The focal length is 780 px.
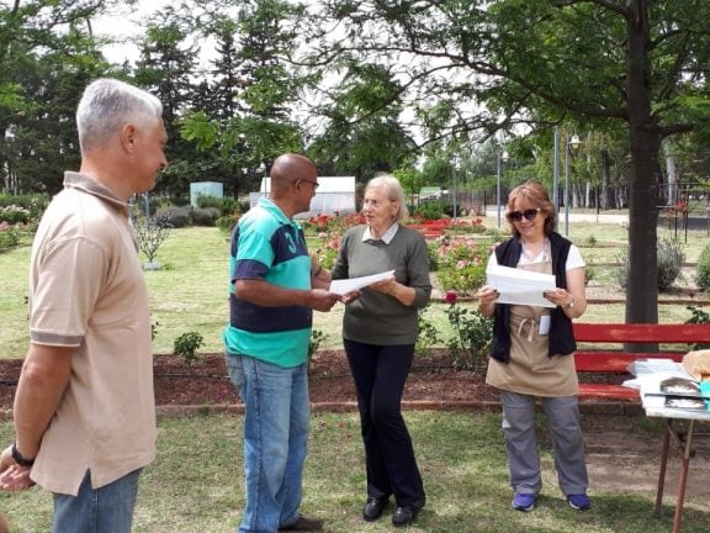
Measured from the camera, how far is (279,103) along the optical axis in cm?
619

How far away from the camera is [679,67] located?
6615mm

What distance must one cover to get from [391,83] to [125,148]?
4482mm

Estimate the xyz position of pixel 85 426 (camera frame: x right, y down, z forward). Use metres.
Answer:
(-0.71, 0.42, 2.06)

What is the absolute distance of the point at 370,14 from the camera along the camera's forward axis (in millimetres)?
6034

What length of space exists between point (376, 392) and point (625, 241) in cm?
2285

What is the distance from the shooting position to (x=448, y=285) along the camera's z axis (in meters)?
13.2

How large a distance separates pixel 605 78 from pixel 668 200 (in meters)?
43.1

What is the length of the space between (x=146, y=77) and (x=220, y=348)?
3.66m

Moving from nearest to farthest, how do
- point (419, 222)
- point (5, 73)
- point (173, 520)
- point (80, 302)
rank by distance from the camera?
point (80, 302) → point (173, 520) → point (5, 73) → point (419, 222)

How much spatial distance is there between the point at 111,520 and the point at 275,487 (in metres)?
1.49

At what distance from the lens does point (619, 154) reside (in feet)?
183

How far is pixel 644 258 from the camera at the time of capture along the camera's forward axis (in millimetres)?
6735

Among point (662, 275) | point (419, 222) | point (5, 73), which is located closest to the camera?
point (5, 73)

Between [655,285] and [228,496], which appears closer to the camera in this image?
[228,496]

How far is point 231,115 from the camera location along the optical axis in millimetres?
6238

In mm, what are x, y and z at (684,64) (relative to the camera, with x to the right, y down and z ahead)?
(2890, -1767, 6769)

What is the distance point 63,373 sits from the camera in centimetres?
201

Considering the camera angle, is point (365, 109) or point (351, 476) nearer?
point (351, 476)

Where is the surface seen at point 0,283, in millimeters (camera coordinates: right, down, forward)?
(-7003, 329, 15613)

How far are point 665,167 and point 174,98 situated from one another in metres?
40.5

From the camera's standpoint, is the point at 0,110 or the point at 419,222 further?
the point at 419,222

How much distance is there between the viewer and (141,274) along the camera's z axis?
7.11 feet
